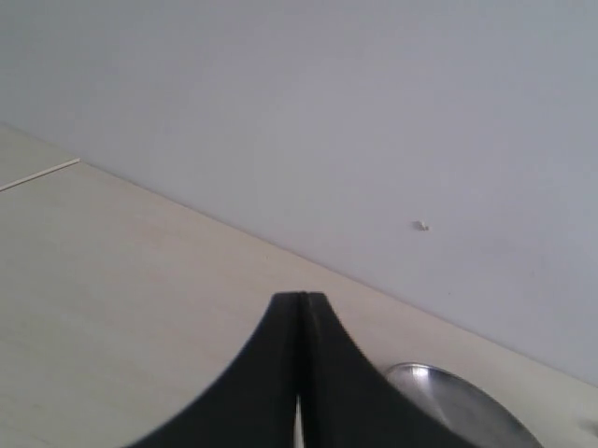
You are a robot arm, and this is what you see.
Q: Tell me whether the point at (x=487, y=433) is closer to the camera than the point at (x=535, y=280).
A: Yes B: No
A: A
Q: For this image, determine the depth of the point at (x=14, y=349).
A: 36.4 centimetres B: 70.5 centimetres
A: A
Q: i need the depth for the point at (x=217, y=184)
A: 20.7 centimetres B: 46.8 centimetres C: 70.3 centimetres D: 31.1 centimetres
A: C
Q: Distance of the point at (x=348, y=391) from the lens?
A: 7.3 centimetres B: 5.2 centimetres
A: A
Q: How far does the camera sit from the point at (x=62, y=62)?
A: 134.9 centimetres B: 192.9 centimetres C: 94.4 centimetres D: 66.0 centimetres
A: D
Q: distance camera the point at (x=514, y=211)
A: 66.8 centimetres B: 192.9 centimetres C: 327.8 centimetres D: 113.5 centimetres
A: A
